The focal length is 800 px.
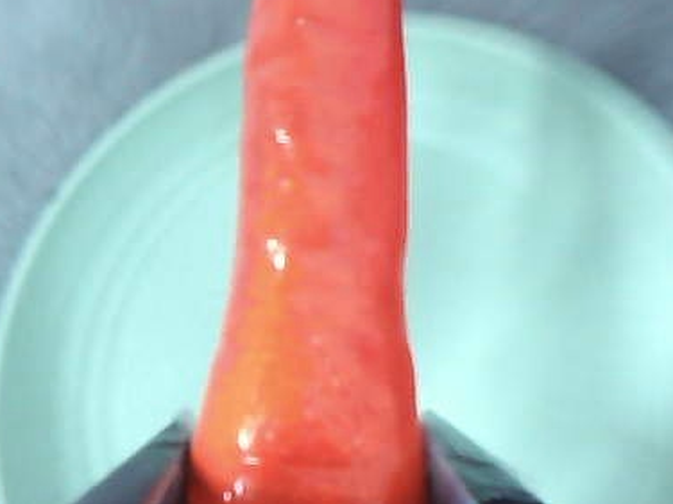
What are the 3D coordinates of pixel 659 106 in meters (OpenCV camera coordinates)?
(0.093, -0.042, 0.239)

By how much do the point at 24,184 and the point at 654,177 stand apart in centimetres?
20.5

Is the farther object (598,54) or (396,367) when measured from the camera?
(598,54)

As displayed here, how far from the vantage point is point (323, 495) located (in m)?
0.10

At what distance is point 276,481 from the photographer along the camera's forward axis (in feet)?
0.34

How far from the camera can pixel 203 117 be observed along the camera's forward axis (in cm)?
27.4

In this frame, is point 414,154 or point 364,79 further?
point 414,154

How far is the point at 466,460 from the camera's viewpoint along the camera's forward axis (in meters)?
0.12

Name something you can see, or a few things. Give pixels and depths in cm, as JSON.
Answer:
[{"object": "small orange-red toy carrot", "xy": [321, 306], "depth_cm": 11.2}]

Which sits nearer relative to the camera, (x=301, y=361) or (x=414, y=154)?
(x=301, y=361)

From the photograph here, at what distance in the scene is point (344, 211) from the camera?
0.12 m

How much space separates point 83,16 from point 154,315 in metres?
0.12

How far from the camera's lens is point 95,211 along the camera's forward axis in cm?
27.1

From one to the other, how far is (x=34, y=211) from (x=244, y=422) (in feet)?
0.65

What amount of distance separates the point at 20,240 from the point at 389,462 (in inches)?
8.11

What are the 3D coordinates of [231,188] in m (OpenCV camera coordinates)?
(-0.034, -0.021, 0.261)

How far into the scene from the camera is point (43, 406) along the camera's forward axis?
25.0cm

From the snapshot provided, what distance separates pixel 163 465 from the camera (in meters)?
0.11
